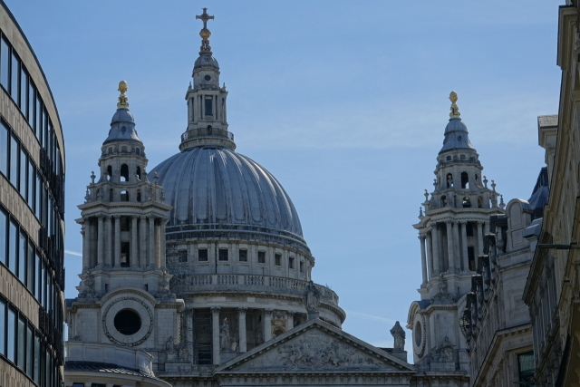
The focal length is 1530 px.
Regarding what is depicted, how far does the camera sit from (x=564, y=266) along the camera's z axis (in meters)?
47.1

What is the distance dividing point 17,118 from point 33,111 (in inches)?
128

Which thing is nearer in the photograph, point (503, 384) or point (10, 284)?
point (10, 284)

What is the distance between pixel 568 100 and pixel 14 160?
58.0 ft

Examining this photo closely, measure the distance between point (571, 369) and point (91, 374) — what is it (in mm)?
37364

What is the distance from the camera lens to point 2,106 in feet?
147

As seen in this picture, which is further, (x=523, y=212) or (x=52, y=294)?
(x=523, y=212)

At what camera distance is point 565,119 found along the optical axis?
3991cm

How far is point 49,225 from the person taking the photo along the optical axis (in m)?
54.2

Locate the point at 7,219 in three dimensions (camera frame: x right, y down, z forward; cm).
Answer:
(-836, 78, 4541)

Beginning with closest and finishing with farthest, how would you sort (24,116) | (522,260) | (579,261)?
(579,261) → (24,116) → (522,260)

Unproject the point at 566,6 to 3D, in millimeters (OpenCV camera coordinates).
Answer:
(6571, -4431, 36375)

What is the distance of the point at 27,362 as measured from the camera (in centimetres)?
4838

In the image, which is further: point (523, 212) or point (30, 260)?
point (523, 212)

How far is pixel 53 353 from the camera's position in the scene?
55.8 meters

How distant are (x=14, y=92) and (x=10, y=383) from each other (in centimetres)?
886

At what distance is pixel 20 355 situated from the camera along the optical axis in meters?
47.1

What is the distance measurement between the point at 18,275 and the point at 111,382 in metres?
29.3

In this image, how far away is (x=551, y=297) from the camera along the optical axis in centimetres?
5362

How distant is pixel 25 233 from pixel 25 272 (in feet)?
4.15

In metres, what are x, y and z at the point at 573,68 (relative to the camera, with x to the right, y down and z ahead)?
(6.71, -2.96, 36.31)

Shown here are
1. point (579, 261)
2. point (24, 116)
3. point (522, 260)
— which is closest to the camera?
point (579, 261)

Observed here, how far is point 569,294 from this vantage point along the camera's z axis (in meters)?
42.8
